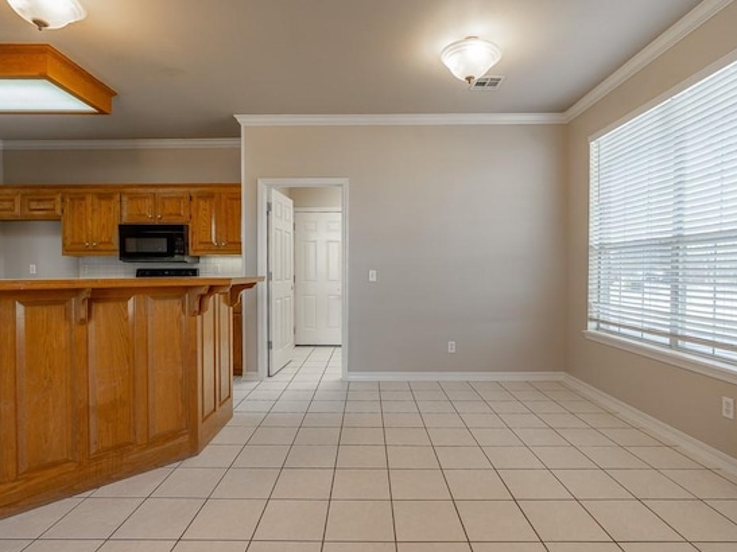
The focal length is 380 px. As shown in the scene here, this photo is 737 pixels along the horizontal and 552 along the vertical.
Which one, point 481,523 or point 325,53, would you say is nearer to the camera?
point 481,523

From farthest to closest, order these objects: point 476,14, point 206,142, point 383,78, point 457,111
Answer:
1. point 206,142
2. point 457,111
3. point 383,78
4. point 476,14

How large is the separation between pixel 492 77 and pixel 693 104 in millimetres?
1346

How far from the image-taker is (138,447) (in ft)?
6.91

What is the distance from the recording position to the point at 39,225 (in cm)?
460

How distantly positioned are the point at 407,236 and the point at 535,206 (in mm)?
1344

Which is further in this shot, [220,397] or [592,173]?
[592,173]

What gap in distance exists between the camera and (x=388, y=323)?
157 inches

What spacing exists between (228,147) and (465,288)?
10.9ft

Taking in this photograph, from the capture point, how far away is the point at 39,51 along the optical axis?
2612mm

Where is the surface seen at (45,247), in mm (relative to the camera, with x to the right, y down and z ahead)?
(-3949, -354, 4613)

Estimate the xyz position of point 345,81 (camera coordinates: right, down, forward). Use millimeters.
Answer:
(-191, -1607, 3166)

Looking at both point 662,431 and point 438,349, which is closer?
point 662,431

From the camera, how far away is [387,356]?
157 inches

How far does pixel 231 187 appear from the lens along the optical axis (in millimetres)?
4312

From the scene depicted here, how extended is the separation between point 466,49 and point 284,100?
5.62 feet

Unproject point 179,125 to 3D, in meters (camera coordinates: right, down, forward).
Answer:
(-2.06, -1.64, 4.15)

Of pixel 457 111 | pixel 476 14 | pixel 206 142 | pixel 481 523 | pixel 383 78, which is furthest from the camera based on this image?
pixel 206 142

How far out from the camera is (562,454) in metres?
2.41

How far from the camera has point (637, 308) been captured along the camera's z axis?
2954mm

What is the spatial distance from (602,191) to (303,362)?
3.69 metres

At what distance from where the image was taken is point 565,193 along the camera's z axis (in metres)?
3.97

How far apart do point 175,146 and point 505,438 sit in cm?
473
